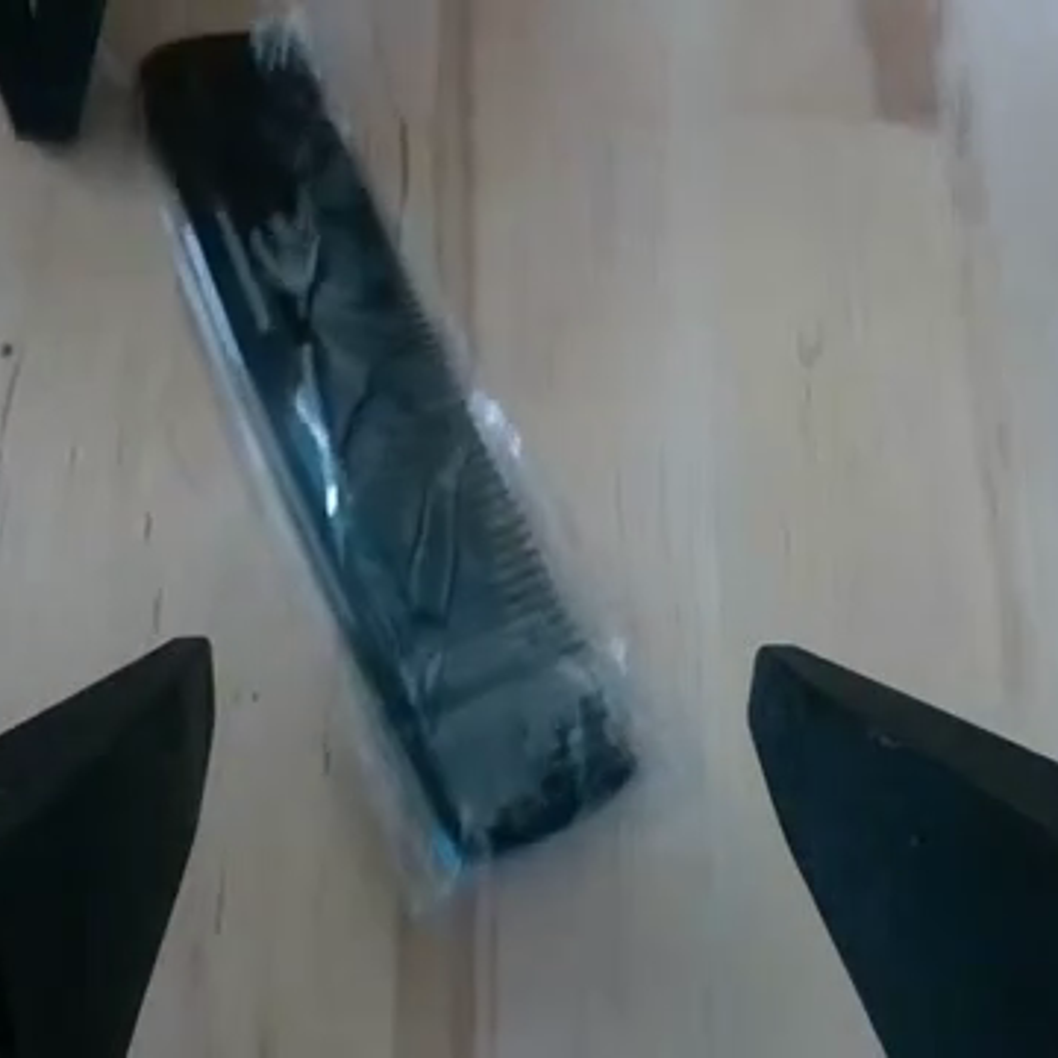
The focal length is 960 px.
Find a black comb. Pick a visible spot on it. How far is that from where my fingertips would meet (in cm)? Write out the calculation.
Where the fingertips would meet: at (485, 704), depth ≈ 11.0 cm
Black comb: at (389, 527), depth ≈ 12.5 cm
Ahead = object depth - fingertip depth = 12.5 - 11.0 = 1.5 cm
Right of the fingertips ≈ -1.1 cm
Down from the fingertips ≈ -2.0 cm
Straight-line distance = √(ahead² + right² + down²) = √(1.5² + (-1.1)² + (-2.0)²) = 2.7 cm
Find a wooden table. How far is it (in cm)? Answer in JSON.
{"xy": [980, 383], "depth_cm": 14.4}
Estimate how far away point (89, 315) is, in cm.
13.0
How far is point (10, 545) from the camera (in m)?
0.121
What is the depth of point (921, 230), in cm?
15.0
